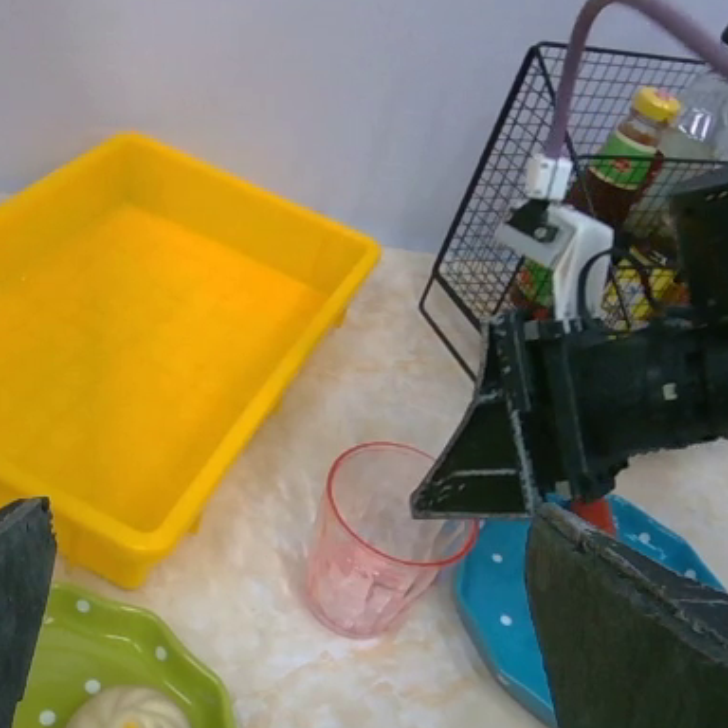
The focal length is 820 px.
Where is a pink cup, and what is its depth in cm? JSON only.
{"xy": [382, 571], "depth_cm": 41.2}
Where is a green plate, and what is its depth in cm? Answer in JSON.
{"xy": [109, 645], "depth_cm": 41.9}
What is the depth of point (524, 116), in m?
0.736
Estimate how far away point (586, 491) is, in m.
0.393
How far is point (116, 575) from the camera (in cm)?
43.9
